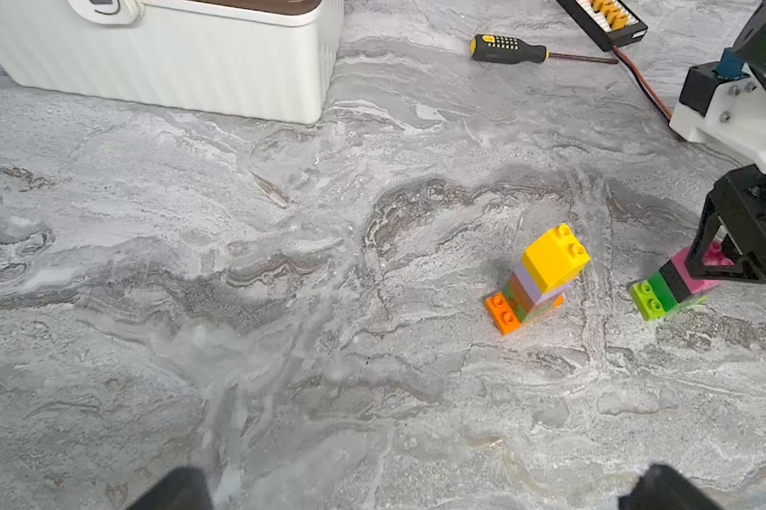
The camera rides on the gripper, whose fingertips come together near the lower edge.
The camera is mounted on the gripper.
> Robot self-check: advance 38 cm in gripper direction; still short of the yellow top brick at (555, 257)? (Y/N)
N
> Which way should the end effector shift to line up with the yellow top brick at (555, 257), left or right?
Right
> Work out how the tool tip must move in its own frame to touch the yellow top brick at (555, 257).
Right 9.3 cm, down 7.4 cm, forward 22.2 cm
